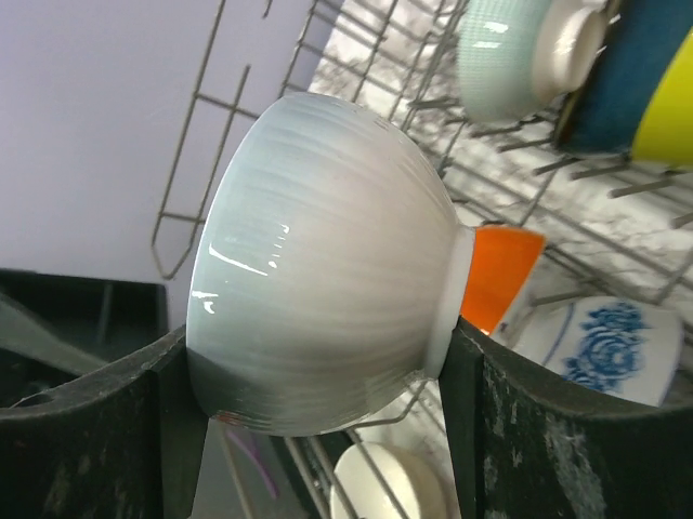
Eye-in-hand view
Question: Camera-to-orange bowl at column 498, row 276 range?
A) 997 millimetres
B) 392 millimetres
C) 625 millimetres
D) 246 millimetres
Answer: D

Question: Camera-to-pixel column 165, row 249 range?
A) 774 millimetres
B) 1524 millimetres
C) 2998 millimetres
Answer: A

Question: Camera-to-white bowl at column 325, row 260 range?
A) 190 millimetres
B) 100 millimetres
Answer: B

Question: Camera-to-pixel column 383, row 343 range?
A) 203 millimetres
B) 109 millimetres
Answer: B

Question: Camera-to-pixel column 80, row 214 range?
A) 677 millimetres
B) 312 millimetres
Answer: A

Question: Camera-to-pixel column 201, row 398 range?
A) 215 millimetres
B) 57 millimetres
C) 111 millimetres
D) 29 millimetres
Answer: C

